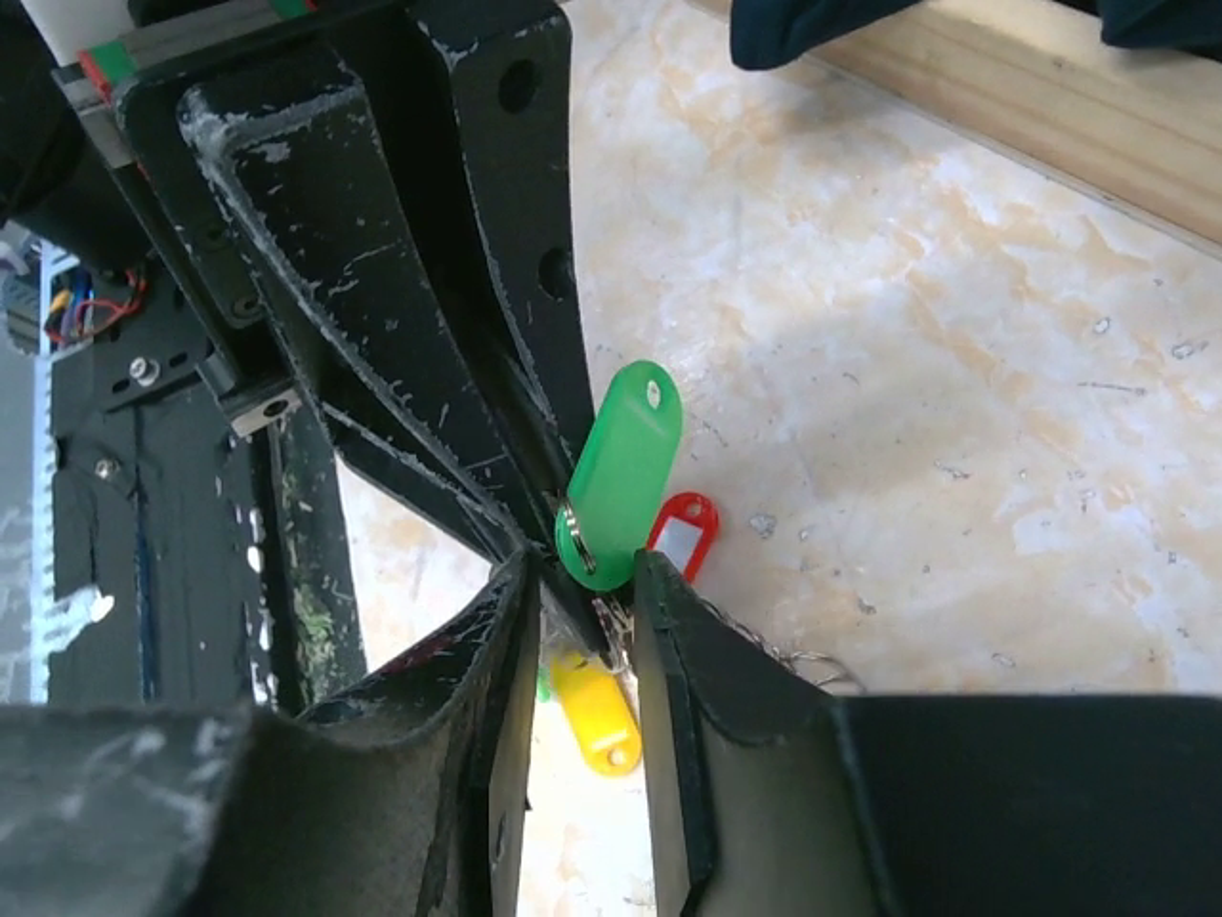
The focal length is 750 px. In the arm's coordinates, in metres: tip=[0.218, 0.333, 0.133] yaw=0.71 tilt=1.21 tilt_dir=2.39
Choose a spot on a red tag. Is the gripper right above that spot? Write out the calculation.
Red tag: at (684, 530)
Where the gripper would land: (592, 566)
Offset right in the image ≈ -0.001 m
Offset up in the image ≈ 0.035 m
Image right, in the arm's axes = (cos(yaw), sin(yaw)) = (cos(0.71), sin(0.71)) = (0.758, 0.652)
Image up, in the arm's axes = (-sin(yaw), cos(yaw)) = (-0.652, 0.758)
Move = offset right × image right + offset up × image up = -0.001 × (0.758, 0.652) + 0.035 × (-0.652, 0.758) = (-0.024, 0.026) m
Goal = tip + move = (0.218, 0.333) + (-0.024, 0.026) = (0.194, 0.359) m
Distance to move = √((-0.024)² + 0.026²) = 0.035 m
Lined up (within 0.02 m)? 0.035 ≥ 0.02, so no
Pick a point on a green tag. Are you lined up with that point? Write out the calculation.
Green tag: at (617, 486)
Where the gripper would land: (592, 566)
Offset right in the image ≈ 0.007 m
Offset up in the image ≈ 0.015 m
Image right, in the arm's axes = (cos(yaw), sin(yaw)) = (cos(0.71), sin(0.71)) = (0.758, 0.652)
Image up, in the arm's axes = (-sin(yaw), cos(yaw)) = (-0.652, 0.758)
Move = offset right × image right + offset up × image up = 0.007 × (0.758, 0.652) + 0.015 × (-0.652, 0.758) = (-0.004, 0.016) m
Goal = tip + move = (0.218, 0.333) + (-0.004, 0.016) = (0.214, 0.349) m
Distance to move = √((-0.004)² + 0.016²) = 0.016 m
Lined up (within 0.02 m)? 0.016 < 0.02, so yes
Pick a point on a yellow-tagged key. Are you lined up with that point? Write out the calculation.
Yellow-tagged key: at (600, 721)
Where the gripper would land: (592, 566)
Offset right in the image ≈ -0.030 m
Offset up in the image ≈ -0.030 m
Image right, in the arm's axes = (cos(yaw), sin(yaw)) = (cos(0.71), sin(0.71)) = (0.758, 0.652)
Image up, in the arm's axes = (-sin(yaw), cos(yaw)) = (-0.652, 0.758)
Move = offset right × image right + offset up × image up = -0.030 × (0.758, 0.652) + (-0.030) × (-0.652, 0.758) = (-0.003, -0.042) m
Goal = tip + move = (0.218, 0.333) + (-0.003, -0.042) = (0.215, 0.291) m
Distance to move = √((-0.003)² + (-0.042)²) = 0.042 m
Lined up (within 0.02 m)? 0.042 ≥ 0.02, so no
